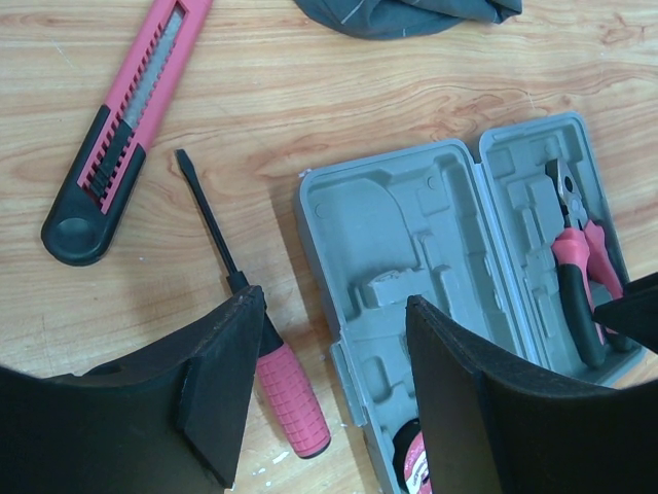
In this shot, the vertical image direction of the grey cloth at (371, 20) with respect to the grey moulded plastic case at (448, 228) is up.
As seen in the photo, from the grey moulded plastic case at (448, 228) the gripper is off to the left.
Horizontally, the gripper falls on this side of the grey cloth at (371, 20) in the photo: left
